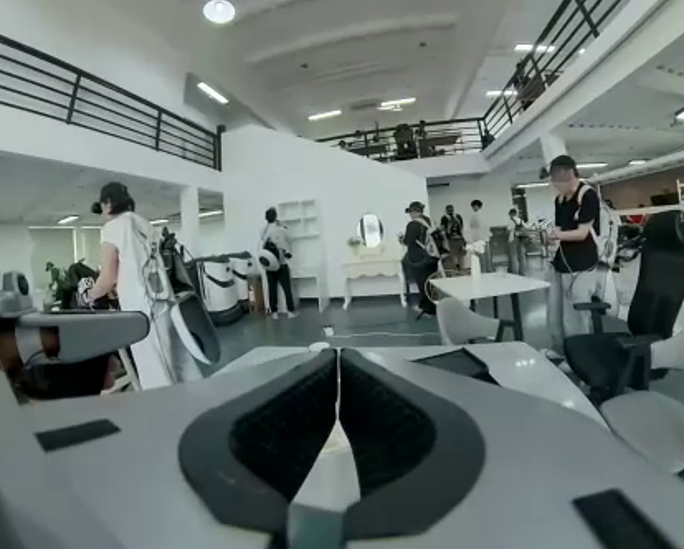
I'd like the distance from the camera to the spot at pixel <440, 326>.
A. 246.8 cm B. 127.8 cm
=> B.
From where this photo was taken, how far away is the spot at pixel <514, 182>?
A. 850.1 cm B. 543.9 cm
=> B.
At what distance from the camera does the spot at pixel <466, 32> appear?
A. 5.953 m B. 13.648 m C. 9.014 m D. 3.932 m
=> D.
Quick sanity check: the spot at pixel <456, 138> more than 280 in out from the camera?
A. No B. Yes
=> A.
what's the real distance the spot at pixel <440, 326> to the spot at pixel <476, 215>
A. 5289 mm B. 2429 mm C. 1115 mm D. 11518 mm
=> A.
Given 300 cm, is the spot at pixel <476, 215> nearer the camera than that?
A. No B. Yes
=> A.
